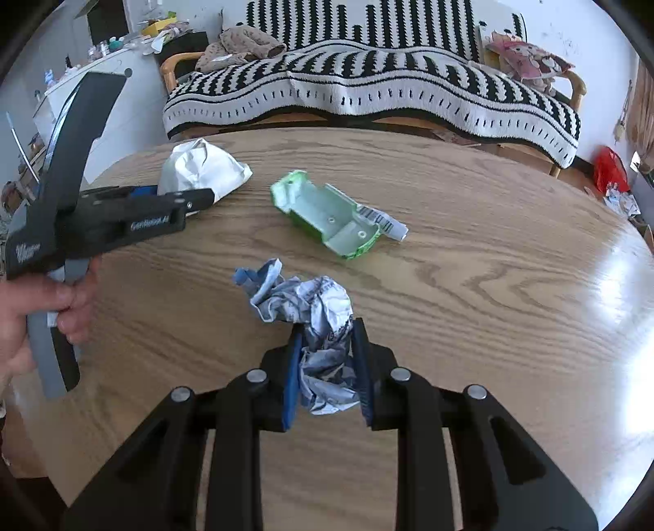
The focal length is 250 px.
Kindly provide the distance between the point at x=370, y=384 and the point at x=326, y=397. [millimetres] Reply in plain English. Close to 26 mm.
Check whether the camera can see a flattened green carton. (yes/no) yes
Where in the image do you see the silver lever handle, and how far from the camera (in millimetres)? I can't tell, because I don't see any silver lever handle.
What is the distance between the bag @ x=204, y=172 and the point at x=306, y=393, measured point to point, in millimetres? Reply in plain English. Best guess: 188 mm.
